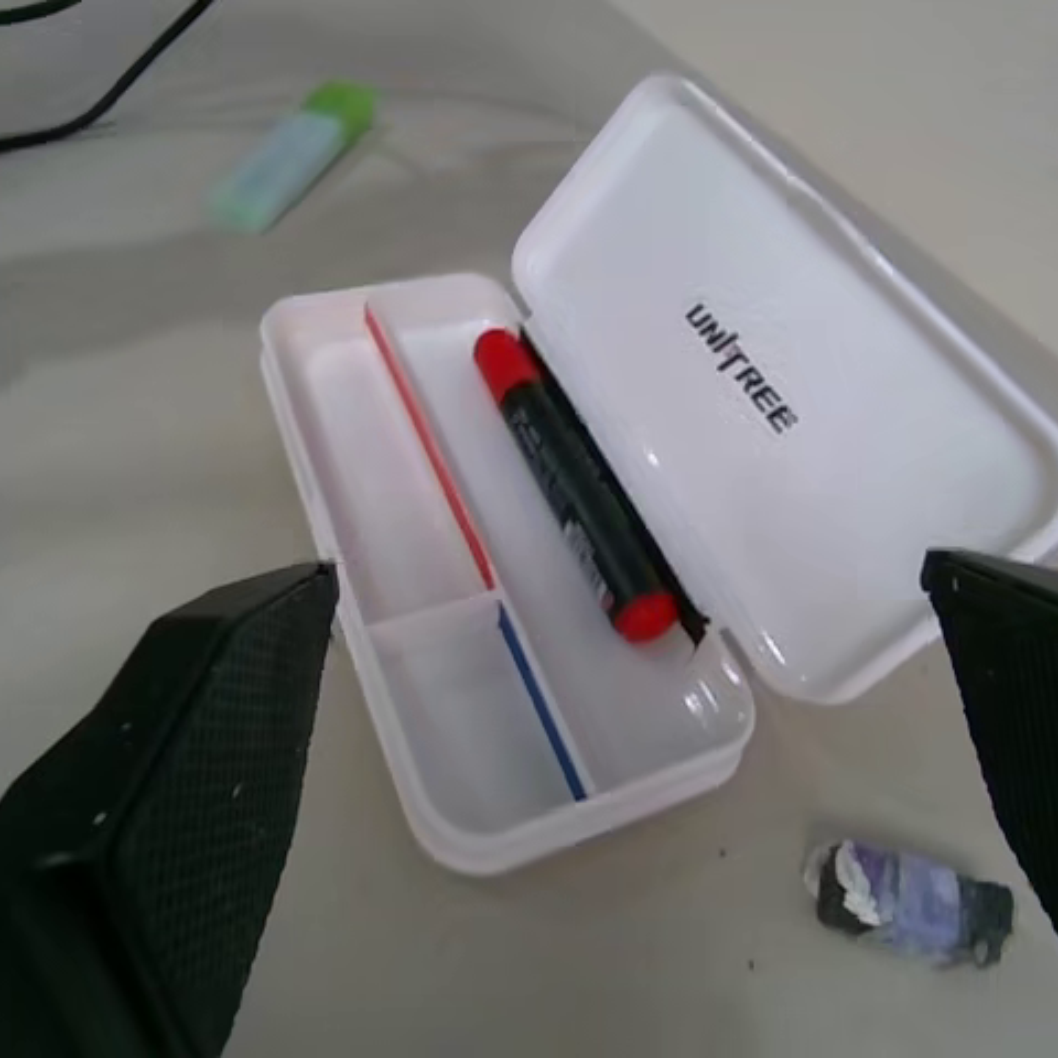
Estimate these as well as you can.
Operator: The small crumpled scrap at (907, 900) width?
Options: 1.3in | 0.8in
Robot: 0.8in
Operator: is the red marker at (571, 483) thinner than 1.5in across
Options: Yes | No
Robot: Yes
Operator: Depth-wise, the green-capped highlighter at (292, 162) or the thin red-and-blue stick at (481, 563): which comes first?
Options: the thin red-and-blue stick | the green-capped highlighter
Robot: the thin red-and-blue stick
